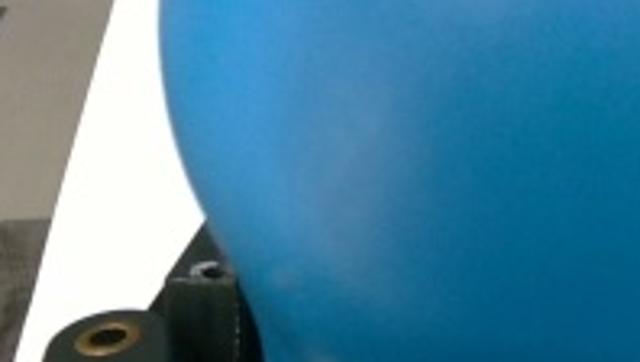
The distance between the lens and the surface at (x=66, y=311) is 23.4 cm.
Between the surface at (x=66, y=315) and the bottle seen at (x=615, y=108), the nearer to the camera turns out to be the bottle seen at (x=615, y=108).
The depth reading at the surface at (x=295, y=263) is 5.3 cm.
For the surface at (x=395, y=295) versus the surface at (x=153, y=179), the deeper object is the surface at (x=153, y=179).
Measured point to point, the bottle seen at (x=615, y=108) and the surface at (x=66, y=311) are 21.9 cm apart.
